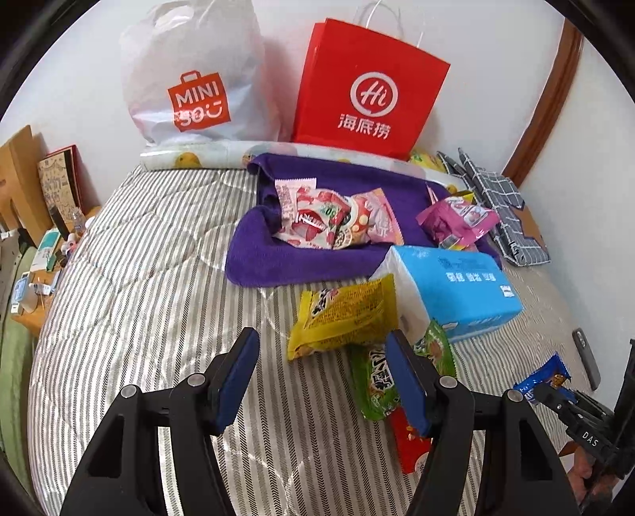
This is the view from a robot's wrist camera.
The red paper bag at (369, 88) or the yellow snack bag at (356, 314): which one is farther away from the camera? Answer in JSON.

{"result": "red paper bag"}

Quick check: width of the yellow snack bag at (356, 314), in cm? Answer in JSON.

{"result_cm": 4.2}

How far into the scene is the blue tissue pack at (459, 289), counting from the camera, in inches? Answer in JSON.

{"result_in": 7.4}

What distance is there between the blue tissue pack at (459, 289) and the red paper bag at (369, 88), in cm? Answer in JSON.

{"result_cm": 35.1}

